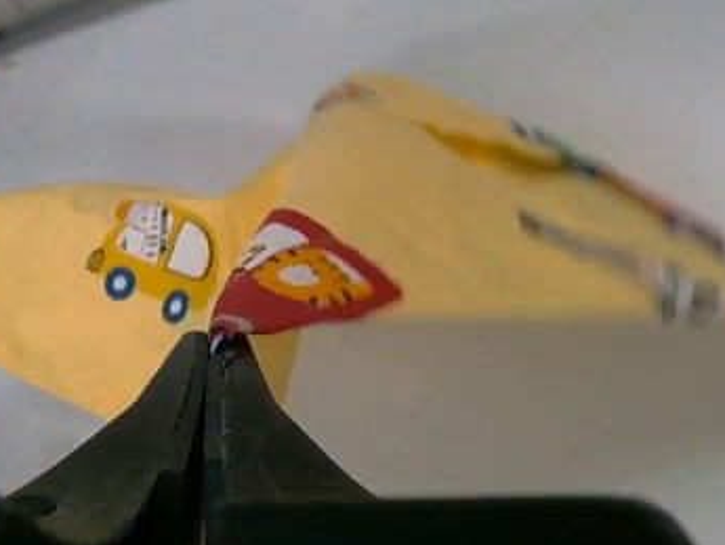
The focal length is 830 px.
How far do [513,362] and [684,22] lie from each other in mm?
206

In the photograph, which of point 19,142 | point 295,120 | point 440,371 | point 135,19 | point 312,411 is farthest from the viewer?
point 19,142

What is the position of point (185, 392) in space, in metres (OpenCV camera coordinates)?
(-0.023, 0.016, 0.109)

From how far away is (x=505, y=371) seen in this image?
1.596 feet

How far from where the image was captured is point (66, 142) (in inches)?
29.49

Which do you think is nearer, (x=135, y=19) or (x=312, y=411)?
(x=312, y=411)

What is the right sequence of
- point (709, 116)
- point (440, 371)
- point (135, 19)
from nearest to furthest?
point (709, 116)
point (440, 371)
point (135, 19)

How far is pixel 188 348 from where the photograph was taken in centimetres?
13.0

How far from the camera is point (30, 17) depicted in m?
0.818

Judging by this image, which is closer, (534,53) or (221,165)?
(534,53)

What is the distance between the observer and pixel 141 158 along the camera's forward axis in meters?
0.687

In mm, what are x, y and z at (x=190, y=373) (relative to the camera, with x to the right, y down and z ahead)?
(-25, 14, 117)

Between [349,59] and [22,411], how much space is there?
1.396 ft

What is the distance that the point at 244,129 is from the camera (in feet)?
2.056

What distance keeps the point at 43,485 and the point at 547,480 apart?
41.5cm

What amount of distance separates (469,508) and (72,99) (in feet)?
2.594

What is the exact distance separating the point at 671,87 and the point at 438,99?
0.136 m

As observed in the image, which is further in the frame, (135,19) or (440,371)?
(135,19)

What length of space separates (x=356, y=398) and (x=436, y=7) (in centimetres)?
26.0

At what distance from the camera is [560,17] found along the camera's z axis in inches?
19.86

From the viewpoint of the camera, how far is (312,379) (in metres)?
0.555

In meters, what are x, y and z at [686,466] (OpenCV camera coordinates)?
(0.156, 0.094, 0.432)

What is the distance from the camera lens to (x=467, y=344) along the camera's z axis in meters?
0.502
